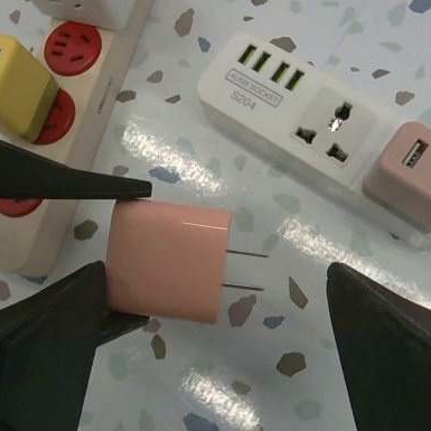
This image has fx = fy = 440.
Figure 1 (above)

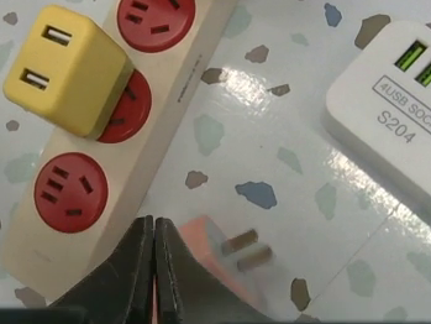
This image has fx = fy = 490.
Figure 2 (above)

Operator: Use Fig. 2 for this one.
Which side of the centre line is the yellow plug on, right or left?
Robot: Left
